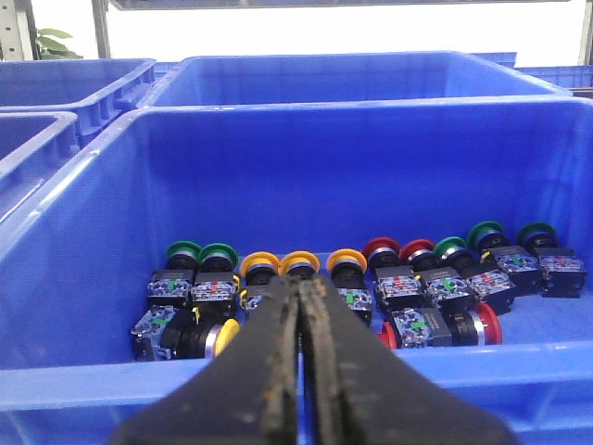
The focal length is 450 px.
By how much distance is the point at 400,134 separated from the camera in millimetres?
426

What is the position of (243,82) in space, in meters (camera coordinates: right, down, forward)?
(-0.085, -0.189, 0.717)

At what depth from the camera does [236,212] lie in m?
0.450

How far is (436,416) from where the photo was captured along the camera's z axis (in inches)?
2.45

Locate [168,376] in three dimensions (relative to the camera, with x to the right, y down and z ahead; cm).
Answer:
(-4.0, 5.5, 14.3)

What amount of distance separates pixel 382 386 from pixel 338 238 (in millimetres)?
401

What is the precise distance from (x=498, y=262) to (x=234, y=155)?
26.2 centimetres

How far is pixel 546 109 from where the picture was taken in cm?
42.5

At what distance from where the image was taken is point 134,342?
0.343 m

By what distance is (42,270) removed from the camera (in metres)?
0.231

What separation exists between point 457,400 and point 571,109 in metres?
0.437

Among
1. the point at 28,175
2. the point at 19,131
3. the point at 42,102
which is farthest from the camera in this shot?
the point at 42,102

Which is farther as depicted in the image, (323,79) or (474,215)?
(323,79)

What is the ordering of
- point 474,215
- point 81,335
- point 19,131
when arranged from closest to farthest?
point 81,335 < point 19,131 < point 474,215

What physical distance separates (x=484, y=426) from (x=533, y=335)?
0.364 meters

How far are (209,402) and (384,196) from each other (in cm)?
40.0

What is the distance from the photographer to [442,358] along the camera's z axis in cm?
14.6

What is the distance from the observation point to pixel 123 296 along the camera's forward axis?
0.337 metres

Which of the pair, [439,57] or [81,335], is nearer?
[81,335]

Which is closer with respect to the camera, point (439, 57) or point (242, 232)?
point (242, 232)

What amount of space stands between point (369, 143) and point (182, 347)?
0.788 ft

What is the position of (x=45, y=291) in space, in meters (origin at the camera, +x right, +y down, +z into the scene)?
(-0.128, 0.046, 0.233)

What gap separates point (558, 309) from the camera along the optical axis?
0.399 m
